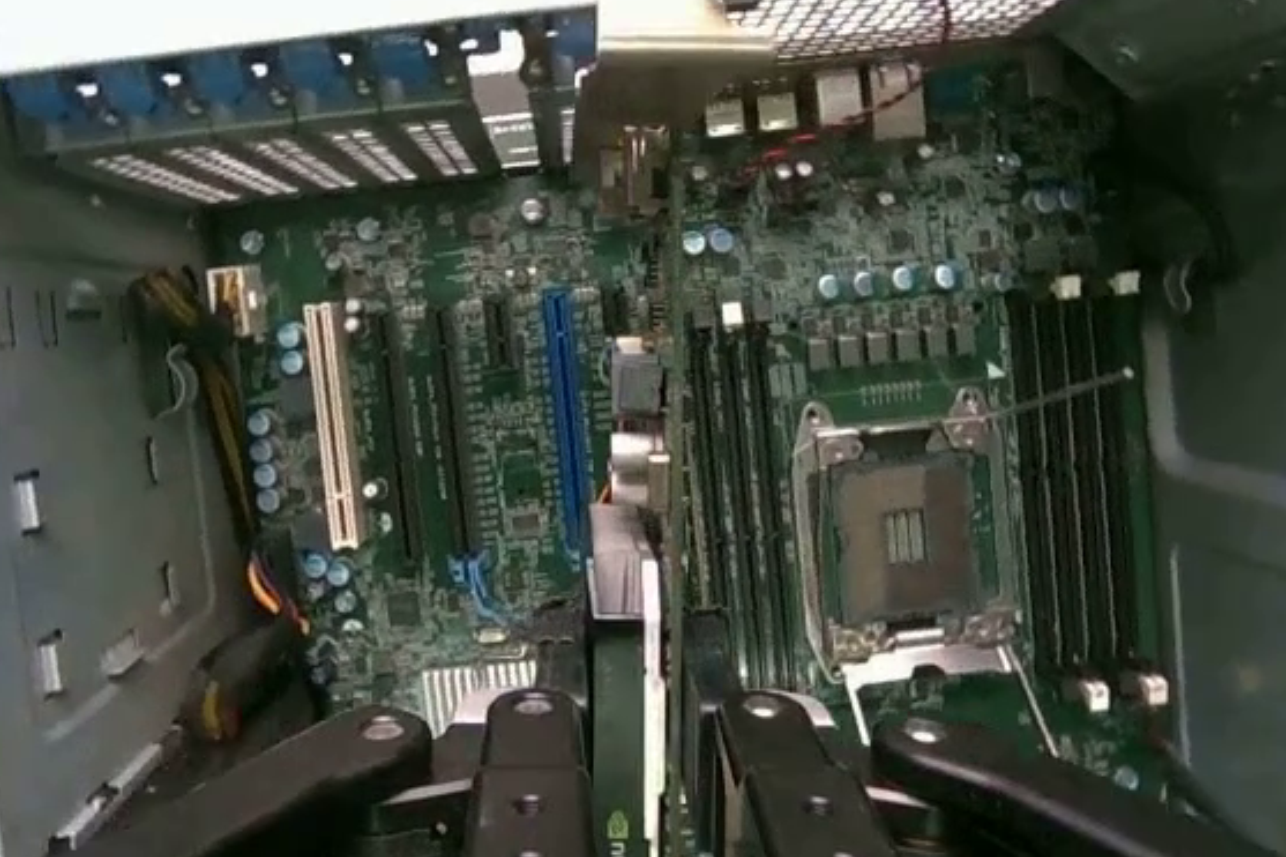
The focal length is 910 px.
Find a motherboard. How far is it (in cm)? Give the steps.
Position in the image: (885, 322)
Endpoints: (257, 501), (1144, 417)
Apparent span = sqrt((1144 - 257)**2 + (501 - 417)**2) = 891 px
Physical span ~ 31.7 cm
Depth = focal length * physical span / apparent span = 910 * 31.7 / 891 = 32.4 cm
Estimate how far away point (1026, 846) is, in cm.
8.8
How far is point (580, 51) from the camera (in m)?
0.207
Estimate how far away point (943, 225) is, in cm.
32.2
